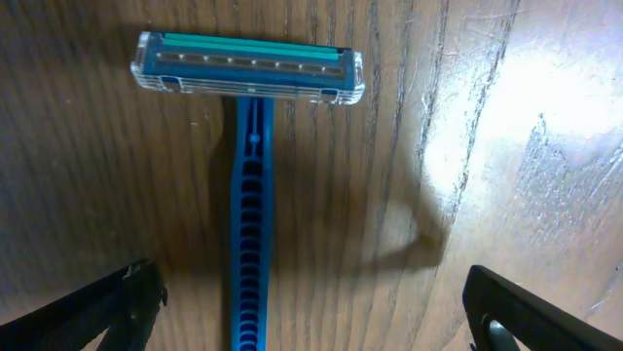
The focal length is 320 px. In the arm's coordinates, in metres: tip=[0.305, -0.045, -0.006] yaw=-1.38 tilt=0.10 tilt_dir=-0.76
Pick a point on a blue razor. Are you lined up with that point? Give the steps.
Blue razor: at (250, 243)
Going straight down, the gripper lands at: (306, 273)
Offset right in the picture ≈ -0.016 m
Offset up in the picture ≈ 0.017 m
Picture right, in the arm's axes = (cos(yaw), sin(yaw)) = (cos(-1.38), sin(-1.38)) = (0.190, -0.982)
Picture up, in the arm's axes = (-sin(yaw), cos(yaw)) = (0.982, 0.190)
Move = offset right × picture right + offset up × picture up = -0.016 × (0.190, -0.982) + 0.017 × (0.982, 0.190) = (0.014, 0.019) m
Target = tip + move = (0.305, -0.045) + (0.014, 0.019) = (0.319, -0.026) m
Length of the move = √(0.014² + 0.019²) = 0.024 m
Lined up (within 0.02 m)? 0.024 ≥ 0.02, so no
